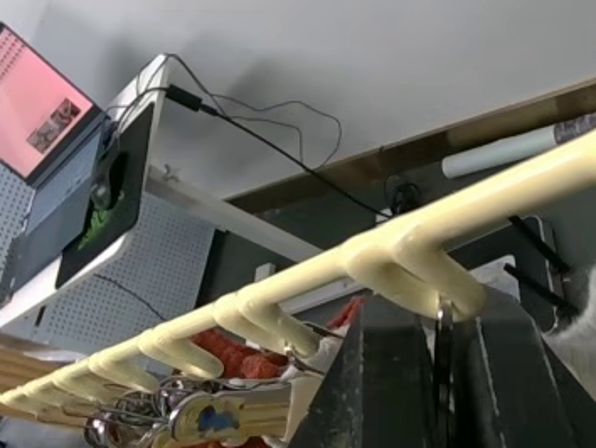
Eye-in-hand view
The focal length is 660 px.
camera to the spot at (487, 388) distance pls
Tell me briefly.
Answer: Roughly 69 millimeters.
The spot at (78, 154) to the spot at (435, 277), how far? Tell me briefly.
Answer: About 1254 millimeters, straight-line.
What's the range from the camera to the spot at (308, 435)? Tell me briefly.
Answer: About 70 millimeters.
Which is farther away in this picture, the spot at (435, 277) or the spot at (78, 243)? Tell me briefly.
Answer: It's the spot at (78, 243).
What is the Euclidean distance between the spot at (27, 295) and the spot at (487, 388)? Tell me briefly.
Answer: Roughly 1264 millimeters.
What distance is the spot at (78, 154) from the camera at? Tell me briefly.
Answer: It's 1258 millimeters away.
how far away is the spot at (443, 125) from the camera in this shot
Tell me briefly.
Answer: It's 1281 millimeters away.
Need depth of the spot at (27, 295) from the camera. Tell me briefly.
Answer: Maybe 1227 millimeters.
